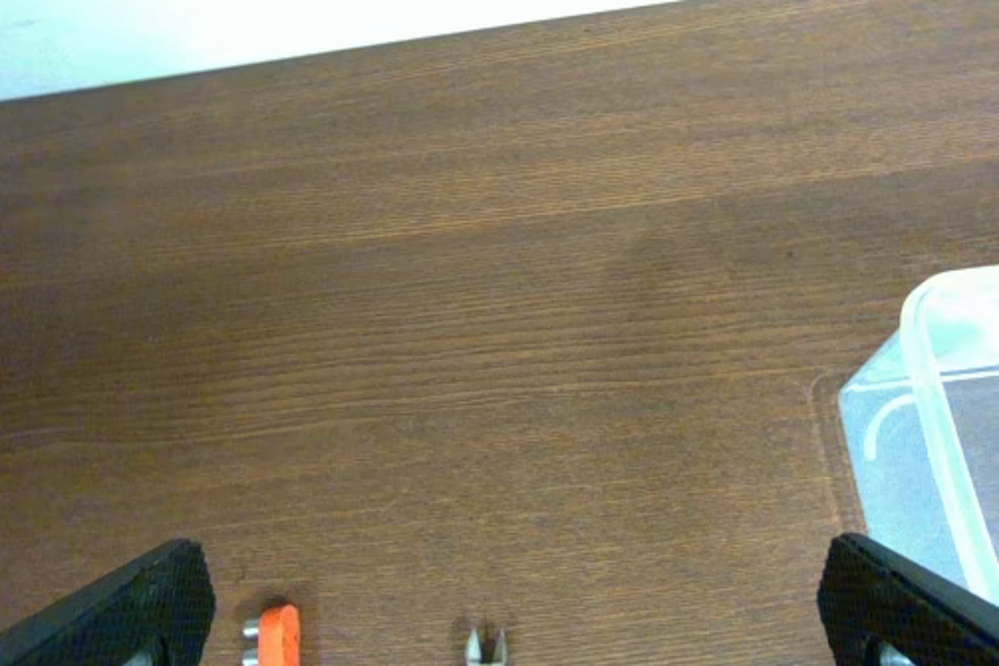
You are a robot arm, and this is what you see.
<question>From fingertips to the container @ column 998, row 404, what's the distance in centimeters?</question>
<answer>30.0</answer>
